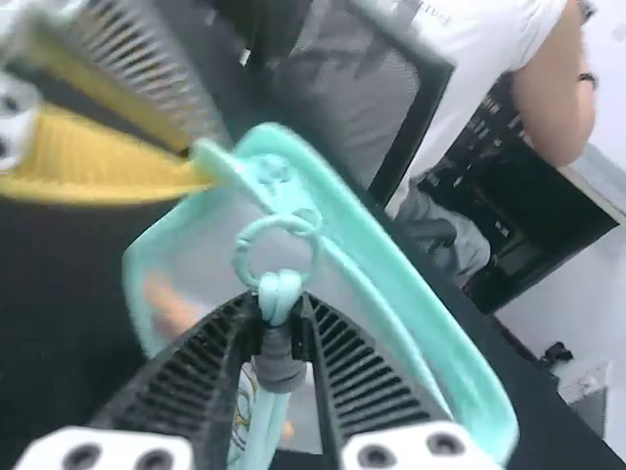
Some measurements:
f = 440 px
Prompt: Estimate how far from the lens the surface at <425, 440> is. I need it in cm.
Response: 7.9 cm

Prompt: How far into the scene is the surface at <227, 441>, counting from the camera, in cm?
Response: 9.3 cm

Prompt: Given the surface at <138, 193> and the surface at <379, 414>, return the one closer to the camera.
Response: the surface at <379, 414>

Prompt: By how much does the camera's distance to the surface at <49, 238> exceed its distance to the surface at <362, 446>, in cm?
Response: 22.4 cm

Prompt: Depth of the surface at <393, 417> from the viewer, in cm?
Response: 8.6 cm

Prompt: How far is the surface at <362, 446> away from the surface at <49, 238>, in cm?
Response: 29.7 cm

